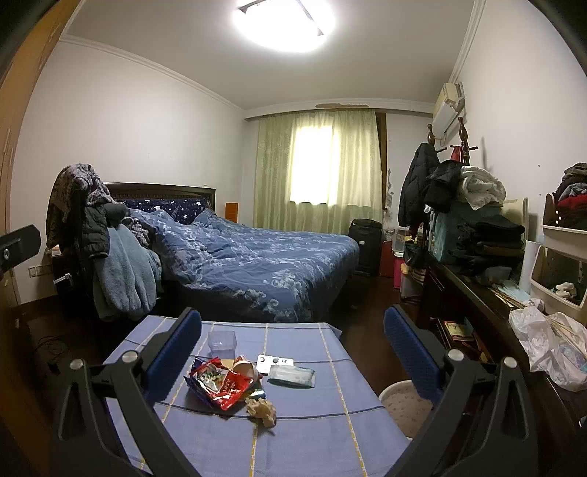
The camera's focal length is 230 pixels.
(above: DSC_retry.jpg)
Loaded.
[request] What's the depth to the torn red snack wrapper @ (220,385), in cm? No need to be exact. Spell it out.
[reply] thirty-three centimetres
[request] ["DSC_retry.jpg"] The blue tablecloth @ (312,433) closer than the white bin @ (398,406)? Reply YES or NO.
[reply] YES
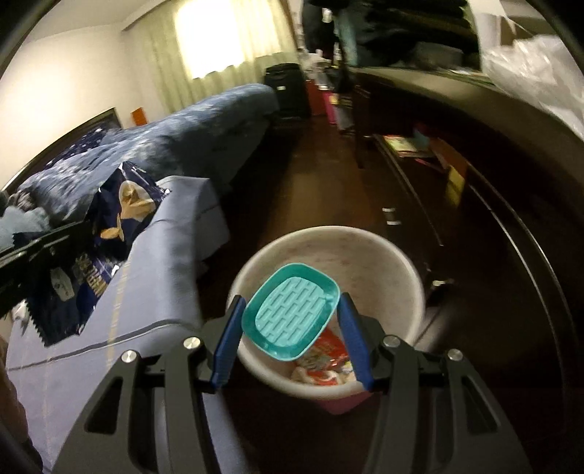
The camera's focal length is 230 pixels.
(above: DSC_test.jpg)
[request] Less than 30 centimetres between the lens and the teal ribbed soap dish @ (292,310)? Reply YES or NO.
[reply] YES
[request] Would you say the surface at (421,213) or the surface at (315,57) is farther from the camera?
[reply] the surface at (315,57)
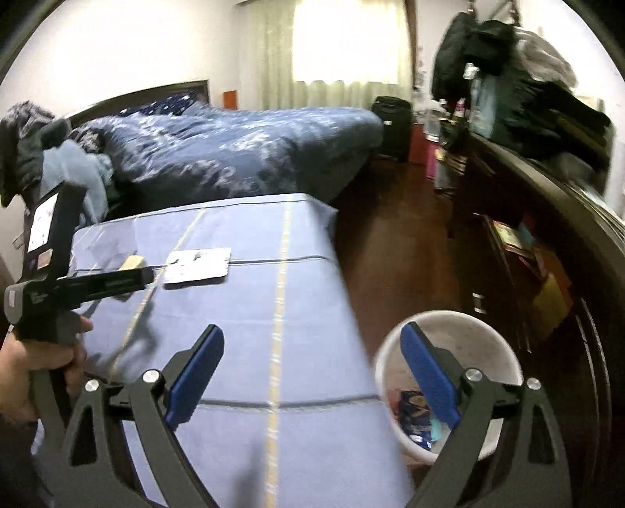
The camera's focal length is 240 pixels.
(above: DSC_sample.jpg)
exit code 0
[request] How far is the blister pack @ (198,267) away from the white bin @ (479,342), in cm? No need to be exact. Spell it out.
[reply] forty-one centimetres
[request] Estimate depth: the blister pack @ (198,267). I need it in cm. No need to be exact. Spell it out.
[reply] twenty-five centimetres
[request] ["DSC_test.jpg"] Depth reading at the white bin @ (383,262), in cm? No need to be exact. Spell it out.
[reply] twenty-eight centimetres
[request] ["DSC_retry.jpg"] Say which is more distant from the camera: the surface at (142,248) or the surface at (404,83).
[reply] the surface at (404,83)
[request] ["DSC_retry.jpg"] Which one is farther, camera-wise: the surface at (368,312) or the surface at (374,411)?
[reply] the surface at (368,312)
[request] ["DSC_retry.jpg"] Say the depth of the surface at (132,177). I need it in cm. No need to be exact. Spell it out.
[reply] one hundred eighty-nine centimetres
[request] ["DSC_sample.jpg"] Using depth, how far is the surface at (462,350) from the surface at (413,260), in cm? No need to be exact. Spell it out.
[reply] eighty-three centimetres
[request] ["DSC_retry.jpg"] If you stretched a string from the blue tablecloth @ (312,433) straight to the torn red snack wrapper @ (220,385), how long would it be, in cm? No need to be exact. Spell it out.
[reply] eighteen centimetres
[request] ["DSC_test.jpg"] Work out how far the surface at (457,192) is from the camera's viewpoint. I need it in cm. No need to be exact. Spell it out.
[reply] forty-two centimetres
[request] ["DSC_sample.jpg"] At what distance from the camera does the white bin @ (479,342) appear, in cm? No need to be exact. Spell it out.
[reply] twenty-nine centimetres
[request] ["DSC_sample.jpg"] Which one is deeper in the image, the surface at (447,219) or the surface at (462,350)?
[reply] the surface at (447,219)
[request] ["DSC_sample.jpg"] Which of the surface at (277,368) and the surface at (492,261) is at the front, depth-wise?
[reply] the surface at (277,368)
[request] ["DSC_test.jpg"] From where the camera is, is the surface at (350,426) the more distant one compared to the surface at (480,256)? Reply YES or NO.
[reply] YES
